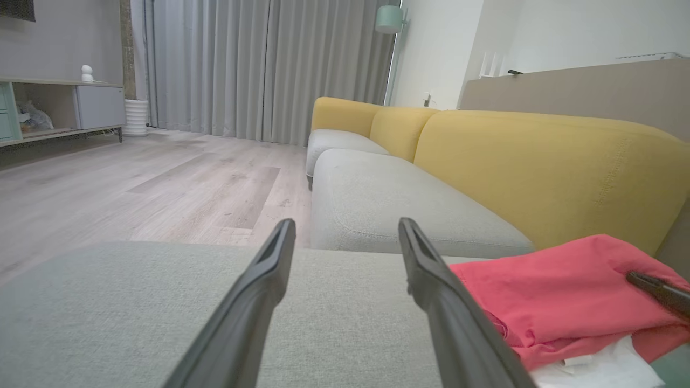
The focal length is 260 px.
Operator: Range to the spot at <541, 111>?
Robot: 112.0 cm
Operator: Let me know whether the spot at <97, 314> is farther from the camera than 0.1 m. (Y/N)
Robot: Y
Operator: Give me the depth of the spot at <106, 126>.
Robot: 209.0 cm
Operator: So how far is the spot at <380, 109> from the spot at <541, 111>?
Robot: 166.6 cm
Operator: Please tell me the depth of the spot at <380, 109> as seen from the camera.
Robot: 261.4 cm
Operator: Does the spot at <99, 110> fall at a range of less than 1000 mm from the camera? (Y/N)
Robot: N
